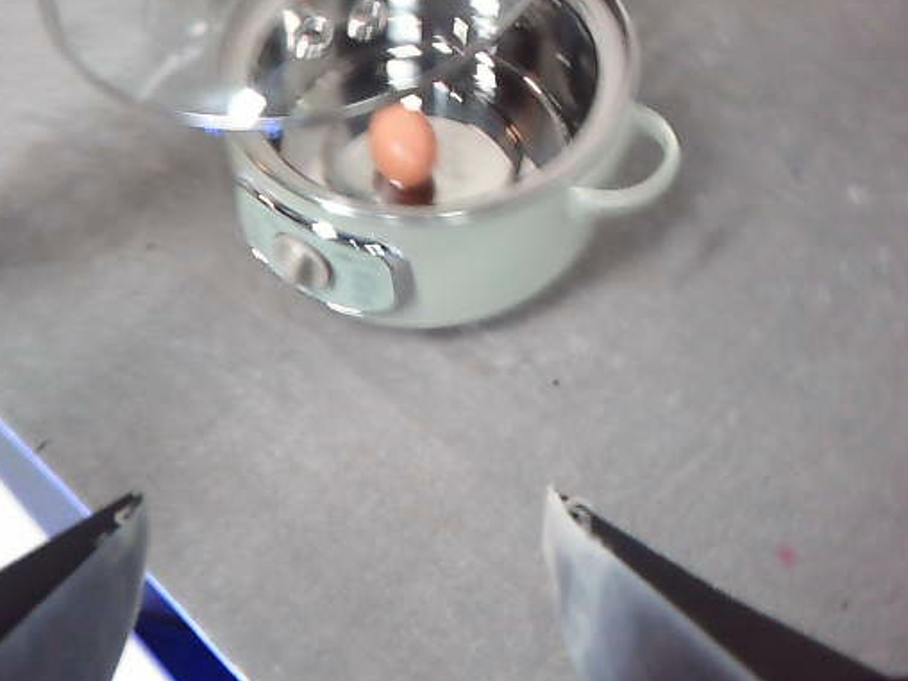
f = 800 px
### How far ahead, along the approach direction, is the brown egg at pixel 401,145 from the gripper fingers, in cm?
40.2 cm

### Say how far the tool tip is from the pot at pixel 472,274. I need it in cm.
34.3 cm

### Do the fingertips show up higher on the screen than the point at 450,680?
yes

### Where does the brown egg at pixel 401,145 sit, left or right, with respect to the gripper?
right

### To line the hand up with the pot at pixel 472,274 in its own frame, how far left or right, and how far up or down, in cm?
6.3 cm to the right and 4.7 cm down

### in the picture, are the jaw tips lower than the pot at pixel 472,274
yes

